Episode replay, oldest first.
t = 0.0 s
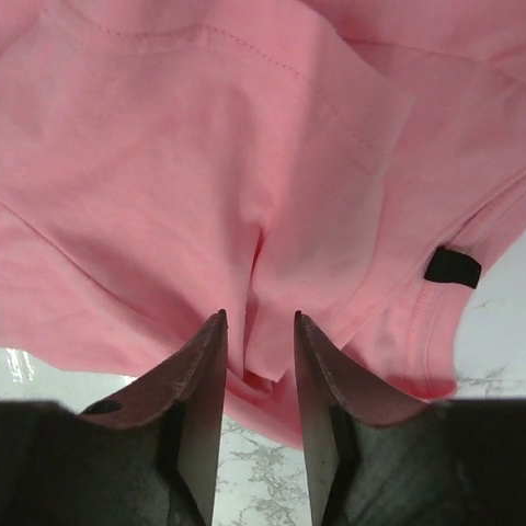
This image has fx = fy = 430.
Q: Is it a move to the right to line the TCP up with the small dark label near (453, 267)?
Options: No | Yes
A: Yes
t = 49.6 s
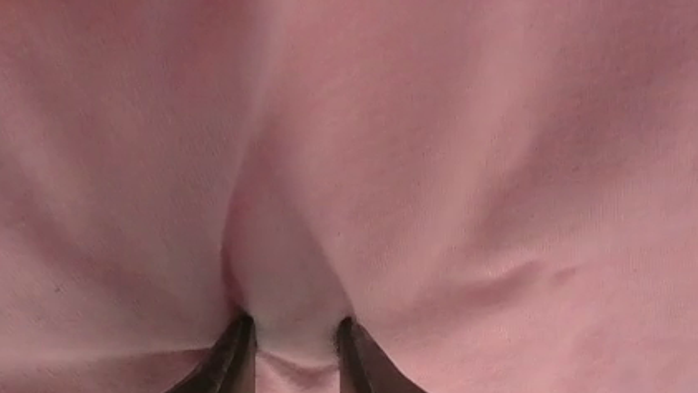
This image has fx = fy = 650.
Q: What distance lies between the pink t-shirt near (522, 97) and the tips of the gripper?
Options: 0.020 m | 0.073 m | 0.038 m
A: 0.073 m
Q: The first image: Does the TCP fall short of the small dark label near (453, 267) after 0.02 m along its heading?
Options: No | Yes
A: Yes
